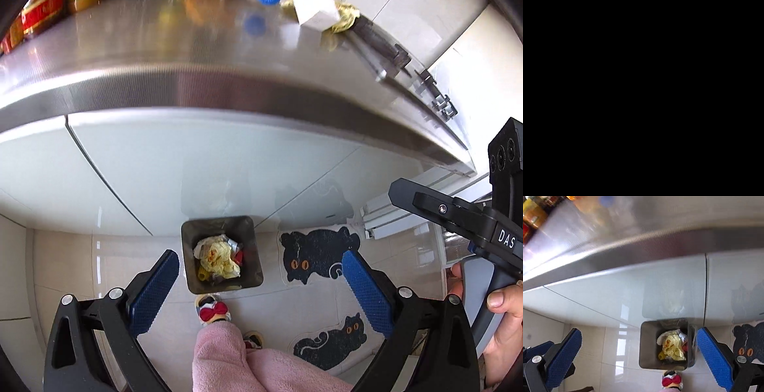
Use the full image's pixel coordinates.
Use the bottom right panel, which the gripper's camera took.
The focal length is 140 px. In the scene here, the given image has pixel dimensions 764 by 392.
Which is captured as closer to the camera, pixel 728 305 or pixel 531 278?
pixel 531 278

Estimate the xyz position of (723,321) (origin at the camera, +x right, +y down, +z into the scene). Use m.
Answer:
(0.376, 0.130, 0.588)

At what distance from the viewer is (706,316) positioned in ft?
1.604

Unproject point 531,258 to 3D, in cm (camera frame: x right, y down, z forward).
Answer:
(-25.2, -8.0, 24.3)

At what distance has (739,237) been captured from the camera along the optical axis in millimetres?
97

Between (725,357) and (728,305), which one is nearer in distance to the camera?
(725,357)

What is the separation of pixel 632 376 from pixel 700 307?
28.65 inches

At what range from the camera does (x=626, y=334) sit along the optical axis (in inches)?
38.37

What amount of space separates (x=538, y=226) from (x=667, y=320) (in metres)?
0.600

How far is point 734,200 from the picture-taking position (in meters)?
0.095

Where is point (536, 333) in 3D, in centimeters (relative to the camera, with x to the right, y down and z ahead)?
(-83.0, 31.8, 85.3)

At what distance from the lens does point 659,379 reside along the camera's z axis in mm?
776

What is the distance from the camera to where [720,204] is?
0.328 ft

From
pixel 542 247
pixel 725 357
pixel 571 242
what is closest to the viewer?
pixel 725 357

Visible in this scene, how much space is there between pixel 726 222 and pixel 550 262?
225 mm

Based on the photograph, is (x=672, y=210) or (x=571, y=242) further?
(x=571, y=242)

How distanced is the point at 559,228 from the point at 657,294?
0.247m

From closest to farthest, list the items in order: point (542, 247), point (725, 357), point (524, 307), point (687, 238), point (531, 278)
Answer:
point (725, 357) → point (687, 238) → point (531, 278) → point (542, 247) → point (524, 307)

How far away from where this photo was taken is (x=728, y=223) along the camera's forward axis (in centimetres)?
9.1

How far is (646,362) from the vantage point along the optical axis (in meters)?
0.536

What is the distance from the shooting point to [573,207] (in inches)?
9.64

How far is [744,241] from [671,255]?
74mm

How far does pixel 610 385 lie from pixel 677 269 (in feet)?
3.333
